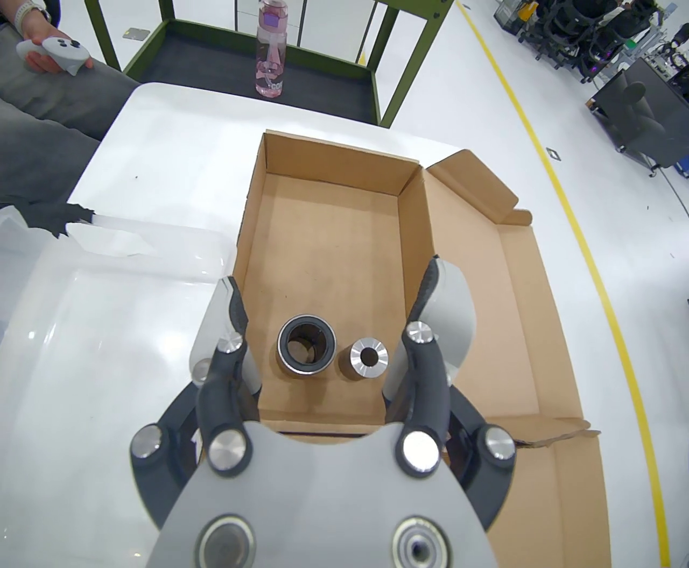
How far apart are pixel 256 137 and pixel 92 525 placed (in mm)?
489

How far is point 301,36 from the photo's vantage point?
1.44 m

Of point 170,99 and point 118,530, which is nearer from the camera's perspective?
point 118,530

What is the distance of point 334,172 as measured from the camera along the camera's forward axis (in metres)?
0.37

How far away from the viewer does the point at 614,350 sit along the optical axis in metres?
1.23

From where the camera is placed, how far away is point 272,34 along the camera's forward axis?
589 mm

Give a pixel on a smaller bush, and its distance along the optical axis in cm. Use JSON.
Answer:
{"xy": [368, 359], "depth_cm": 25.8}

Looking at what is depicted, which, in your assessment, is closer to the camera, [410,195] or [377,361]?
[377,361]

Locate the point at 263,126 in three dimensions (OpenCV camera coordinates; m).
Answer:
(-0.120, -0.240, 0.411)

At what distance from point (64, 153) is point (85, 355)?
1.148ft

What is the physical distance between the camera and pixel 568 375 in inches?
13.85

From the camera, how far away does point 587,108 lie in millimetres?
2541

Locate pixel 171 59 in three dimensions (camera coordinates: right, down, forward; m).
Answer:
(-0.469, -0.610, 0.686)

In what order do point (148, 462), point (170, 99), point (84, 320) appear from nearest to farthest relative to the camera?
point (148, 462) < point (84, 320) < point (170, 99)

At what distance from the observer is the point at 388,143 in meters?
0.46

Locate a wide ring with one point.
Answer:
[306, 353]

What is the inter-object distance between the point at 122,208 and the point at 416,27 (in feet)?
9.86

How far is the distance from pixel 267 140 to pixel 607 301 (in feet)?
6.45

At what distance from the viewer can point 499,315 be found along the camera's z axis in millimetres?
343
